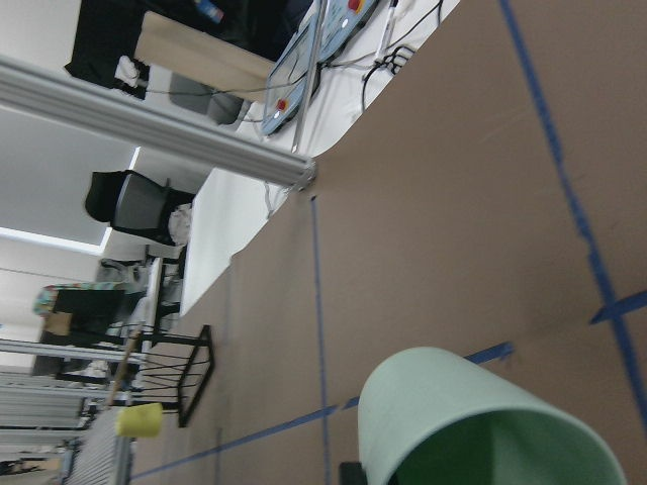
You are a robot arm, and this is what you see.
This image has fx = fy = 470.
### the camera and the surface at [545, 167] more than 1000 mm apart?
No

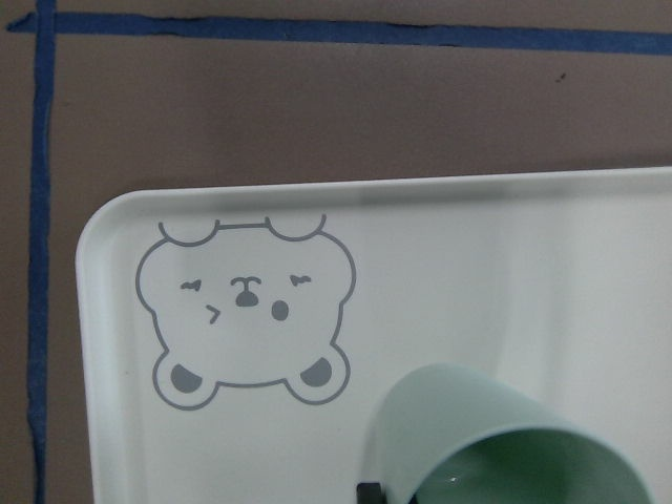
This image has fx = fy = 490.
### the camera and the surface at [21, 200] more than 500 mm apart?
No

